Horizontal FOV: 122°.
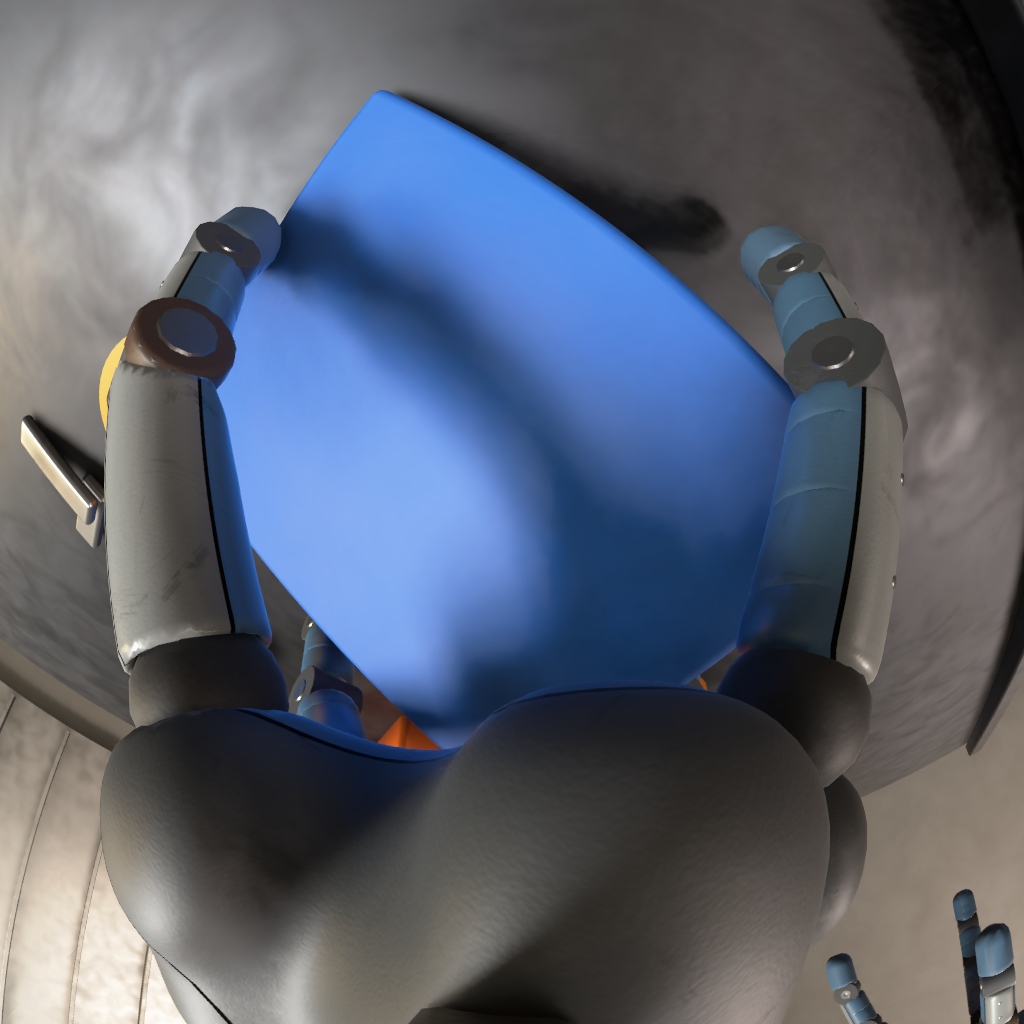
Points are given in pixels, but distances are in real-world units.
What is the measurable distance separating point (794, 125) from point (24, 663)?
2.489 meters

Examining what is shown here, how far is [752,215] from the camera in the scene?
0.128m

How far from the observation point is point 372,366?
119 millimetres

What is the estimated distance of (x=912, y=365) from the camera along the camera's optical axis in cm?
15.8

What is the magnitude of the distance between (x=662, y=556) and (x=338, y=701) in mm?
116

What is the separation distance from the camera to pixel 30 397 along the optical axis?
0.164 meters

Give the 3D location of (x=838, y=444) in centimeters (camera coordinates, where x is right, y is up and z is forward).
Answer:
(4.9, 1.0, 6.1)

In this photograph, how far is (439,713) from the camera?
141 millimetres

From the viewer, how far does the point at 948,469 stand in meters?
0.194

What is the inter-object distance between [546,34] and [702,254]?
0.295 feet

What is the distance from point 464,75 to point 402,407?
0.349ft

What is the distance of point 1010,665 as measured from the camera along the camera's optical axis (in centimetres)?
35.0

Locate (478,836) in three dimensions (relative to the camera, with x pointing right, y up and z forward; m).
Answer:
(-0.002, -0.022, 0.028)

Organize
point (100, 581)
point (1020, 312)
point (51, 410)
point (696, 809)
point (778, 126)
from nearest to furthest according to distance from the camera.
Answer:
point (696, 809), point (778, 126), point (1020, 312), point (51, 410), point (100, 581)

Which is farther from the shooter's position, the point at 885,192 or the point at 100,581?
the point at 100,581

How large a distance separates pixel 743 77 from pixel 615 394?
0.123m

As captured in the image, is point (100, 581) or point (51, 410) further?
point (100, 581)

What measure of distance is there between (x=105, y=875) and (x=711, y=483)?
218.7cm

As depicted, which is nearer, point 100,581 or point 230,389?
point 230,389

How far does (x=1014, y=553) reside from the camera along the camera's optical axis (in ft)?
0.803

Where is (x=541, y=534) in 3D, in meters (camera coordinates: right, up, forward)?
(0.007, -0.005, 0.116)

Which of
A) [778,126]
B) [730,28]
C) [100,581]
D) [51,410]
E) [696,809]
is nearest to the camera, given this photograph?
[696,809]

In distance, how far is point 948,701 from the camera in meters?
0.453
